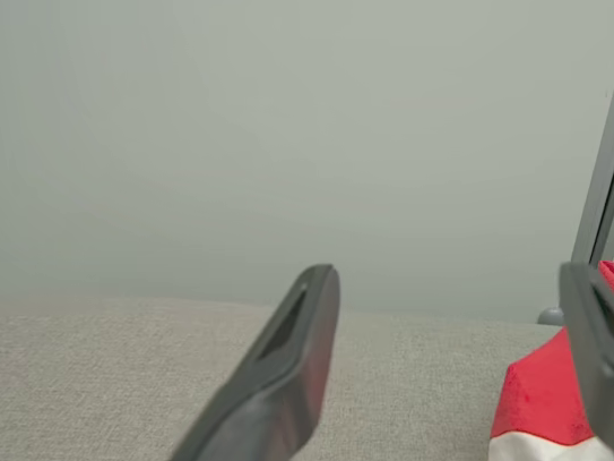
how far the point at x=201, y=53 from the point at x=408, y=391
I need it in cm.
Looks like 46.3 centimeters.
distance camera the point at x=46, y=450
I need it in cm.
Roughly 33.5 centimeters from the viewpoint.
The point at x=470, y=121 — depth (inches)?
Maybe 25.8 inches.
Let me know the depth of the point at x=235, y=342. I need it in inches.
About 17.1 inches from the camera.
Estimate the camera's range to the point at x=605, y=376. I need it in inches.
Roughly 2.9 inches.
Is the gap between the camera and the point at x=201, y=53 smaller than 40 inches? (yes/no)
Yes
